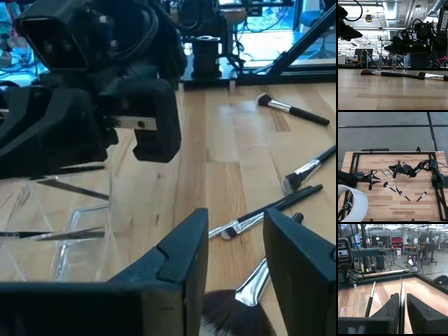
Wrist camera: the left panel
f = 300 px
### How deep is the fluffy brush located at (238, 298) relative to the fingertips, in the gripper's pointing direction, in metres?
0.091 m

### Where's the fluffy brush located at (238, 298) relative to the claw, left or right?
Right

